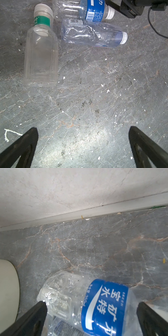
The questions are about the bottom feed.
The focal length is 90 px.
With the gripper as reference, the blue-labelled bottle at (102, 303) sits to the right.
